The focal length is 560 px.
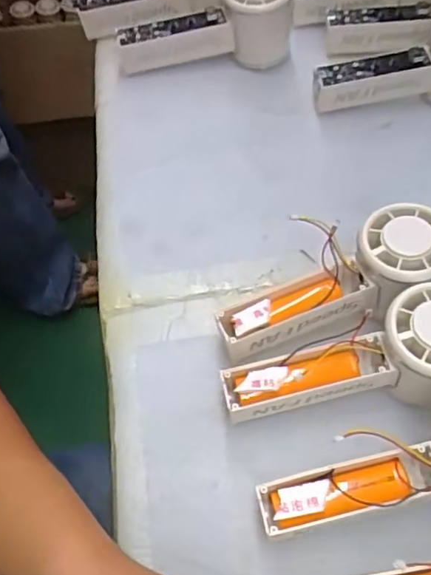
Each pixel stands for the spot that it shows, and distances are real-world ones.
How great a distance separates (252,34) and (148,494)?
15.07 inches

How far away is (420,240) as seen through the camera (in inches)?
12.96

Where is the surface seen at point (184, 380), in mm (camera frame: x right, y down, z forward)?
(-19, 58, 347)

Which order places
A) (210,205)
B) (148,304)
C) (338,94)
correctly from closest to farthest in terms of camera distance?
(148,304)
(210,205)
(338,94)

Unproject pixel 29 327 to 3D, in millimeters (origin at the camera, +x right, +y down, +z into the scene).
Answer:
(-392, 85, 1203)

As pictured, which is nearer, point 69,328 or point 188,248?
point 188,248

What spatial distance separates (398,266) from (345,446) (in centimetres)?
10.9

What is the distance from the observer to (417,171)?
1.551ft

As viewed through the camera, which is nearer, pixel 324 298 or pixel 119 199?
pixel 324 298

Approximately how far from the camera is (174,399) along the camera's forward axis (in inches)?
13.46

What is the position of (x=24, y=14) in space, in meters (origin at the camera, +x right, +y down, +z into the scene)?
(-0.432, -0.616, 1.338)

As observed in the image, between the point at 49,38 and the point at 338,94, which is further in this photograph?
the point at 49,38

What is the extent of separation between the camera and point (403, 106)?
48.9 cm

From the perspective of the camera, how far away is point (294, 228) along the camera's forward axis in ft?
1.38

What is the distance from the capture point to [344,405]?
0.33 m

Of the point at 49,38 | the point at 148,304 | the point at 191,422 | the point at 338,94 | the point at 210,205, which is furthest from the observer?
the point at 49,38

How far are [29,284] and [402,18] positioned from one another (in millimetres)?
860

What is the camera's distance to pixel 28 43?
115.8cm

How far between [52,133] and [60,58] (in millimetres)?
171

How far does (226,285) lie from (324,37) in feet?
0.94

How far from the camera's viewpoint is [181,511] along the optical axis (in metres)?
0.30

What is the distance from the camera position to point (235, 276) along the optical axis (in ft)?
1.29

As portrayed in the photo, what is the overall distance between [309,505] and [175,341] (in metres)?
0.14
